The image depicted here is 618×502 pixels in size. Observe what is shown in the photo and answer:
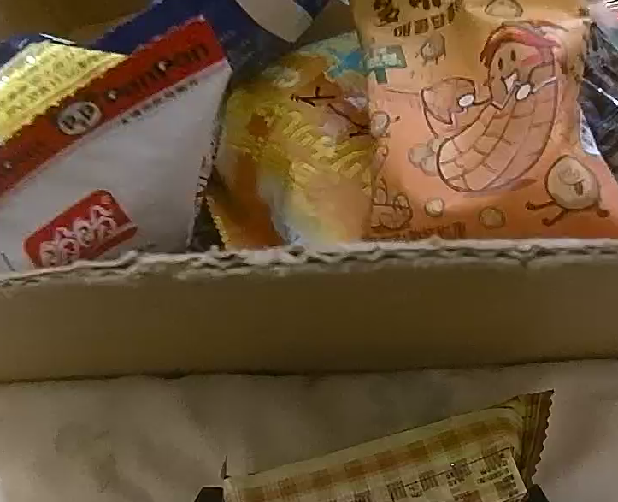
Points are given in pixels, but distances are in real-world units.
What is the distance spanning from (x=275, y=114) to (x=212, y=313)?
94 mm

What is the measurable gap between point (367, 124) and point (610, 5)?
0.449 feet

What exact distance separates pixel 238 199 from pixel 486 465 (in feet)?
0.354

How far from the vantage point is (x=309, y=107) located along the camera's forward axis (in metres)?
0.175

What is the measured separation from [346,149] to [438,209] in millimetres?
41

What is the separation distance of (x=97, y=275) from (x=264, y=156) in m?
0.092

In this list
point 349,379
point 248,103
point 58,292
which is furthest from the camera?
point 248,103

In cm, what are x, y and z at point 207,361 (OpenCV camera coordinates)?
(-2.7, 2.8, 13.5)

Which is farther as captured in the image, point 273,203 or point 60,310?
point 273,203

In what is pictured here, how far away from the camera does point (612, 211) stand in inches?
4.54

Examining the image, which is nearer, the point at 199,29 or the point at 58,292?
the point at 58,292

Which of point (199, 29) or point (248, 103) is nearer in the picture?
point (199, 29)

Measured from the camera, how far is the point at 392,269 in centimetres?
8.5

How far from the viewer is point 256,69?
184 mm

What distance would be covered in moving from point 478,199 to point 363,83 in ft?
0.230

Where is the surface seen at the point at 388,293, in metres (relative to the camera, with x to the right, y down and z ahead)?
(0.014, 0.008, 0.094)

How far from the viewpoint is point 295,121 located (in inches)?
6.78

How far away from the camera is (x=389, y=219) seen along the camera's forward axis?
14.5 cm

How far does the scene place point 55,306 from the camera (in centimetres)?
9.7

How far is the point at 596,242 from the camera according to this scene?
79 millimetres

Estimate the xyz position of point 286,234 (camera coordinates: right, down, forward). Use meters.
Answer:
(-0.007, -0.005, 0.155)

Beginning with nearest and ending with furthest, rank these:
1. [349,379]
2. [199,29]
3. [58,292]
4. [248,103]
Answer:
[58,292]
[199,29]
[349,379]
[248,103]

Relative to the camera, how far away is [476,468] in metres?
0.102
